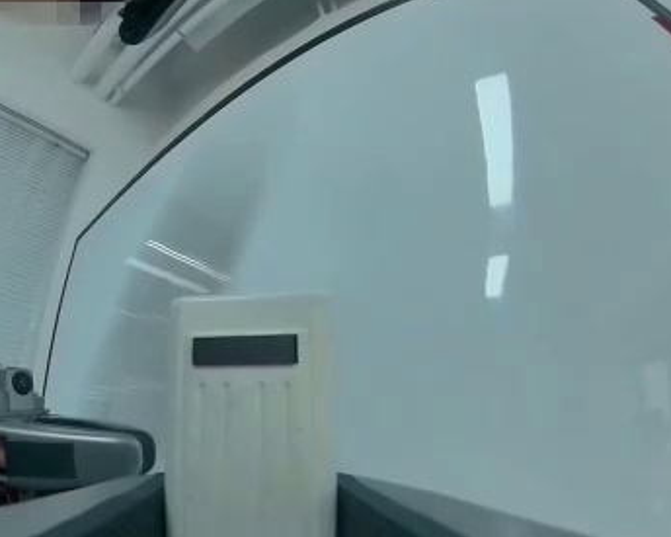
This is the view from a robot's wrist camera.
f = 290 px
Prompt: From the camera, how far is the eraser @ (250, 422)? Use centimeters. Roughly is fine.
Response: 7 centimeters, roughly.

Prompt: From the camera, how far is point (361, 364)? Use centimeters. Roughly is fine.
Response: 19 centimeters, roughly.

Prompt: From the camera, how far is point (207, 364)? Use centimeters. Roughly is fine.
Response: 8 centimeters, roughly.

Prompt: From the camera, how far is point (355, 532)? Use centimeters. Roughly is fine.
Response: 6 centimeters, roughly.

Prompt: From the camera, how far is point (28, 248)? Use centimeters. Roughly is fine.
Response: 78 centimeters, roughly.

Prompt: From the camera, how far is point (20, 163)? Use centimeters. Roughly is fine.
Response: 79 centimeters, roughly.

